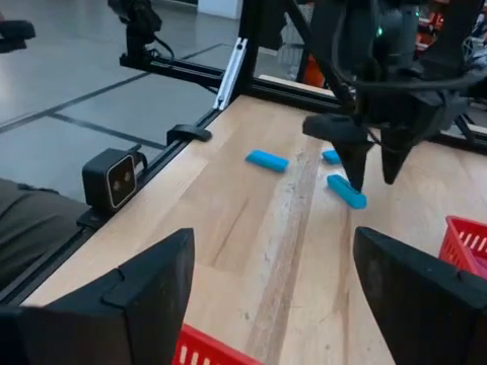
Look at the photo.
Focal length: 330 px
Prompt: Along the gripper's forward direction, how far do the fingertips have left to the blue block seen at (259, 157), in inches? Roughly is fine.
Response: 13 in

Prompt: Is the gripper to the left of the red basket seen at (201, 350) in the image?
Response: no

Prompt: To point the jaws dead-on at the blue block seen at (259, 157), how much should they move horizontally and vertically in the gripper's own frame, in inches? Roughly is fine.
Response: 1 in right; 3 in down

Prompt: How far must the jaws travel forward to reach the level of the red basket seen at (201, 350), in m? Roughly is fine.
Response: 0.03 m

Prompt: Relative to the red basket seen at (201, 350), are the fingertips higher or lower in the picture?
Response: higher

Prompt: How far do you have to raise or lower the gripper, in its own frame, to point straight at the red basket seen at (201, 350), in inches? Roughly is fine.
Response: 3 in down

